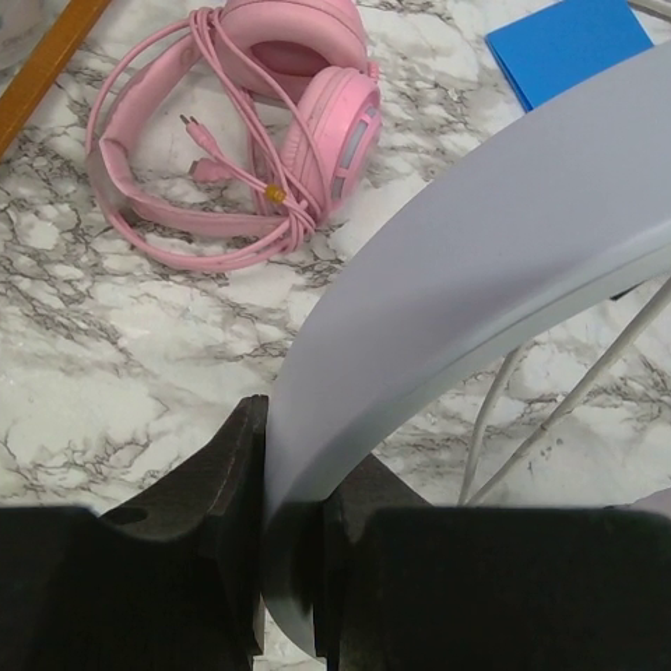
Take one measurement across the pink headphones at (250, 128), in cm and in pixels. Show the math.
Actual size ≈ 20.2 cm
Endpoints: (91, 182), (376, 86)
Size in pixels = √((376 - 91)² + (182 - 86)²) = 301 px
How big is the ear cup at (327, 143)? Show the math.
Actual size ≈ 8.1 cm
Endpoints: (307, 187), (360, 73)
Size in pixels = √((360 - 307)² + (187 - 73)²) = 126 px
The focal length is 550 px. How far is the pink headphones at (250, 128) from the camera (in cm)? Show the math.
Depth = focal length · actual size / size in pixels = 550 · 20.2 / 301 = 36.9 cm
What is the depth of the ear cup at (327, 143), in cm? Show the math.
Depth = focal length · actual size / size in pixels = 550 · 8.1 / 126 = 35.4 cm
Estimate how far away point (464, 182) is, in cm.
7.2
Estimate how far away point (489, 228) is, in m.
0.065
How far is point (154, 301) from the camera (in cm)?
40.7
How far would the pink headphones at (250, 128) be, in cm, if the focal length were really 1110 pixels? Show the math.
Depth = focal length · actual size / size in pixels = 1110 · 20.2 / 301 = 74.5 cm
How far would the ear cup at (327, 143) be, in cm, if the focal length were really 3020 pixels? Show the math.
Depth = focal length · actual size / size in pixels = 3020 · 8.1 / 126 = 194.1 cm
